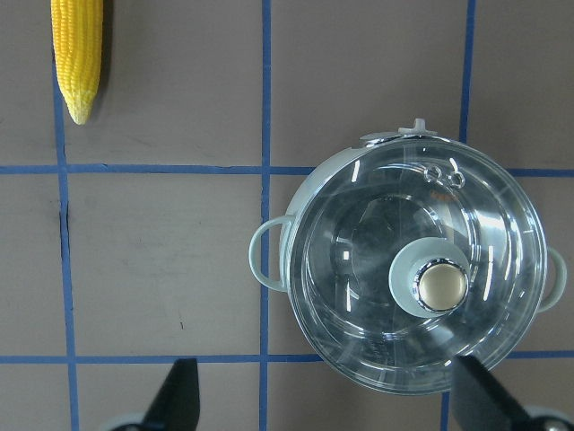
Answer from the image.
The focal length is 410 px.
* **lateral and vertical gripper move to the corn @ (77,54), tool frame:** Left: 24 centimeters, up: 20 centimeters
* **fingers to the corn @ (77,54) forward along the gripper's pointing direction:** 30 centimeters
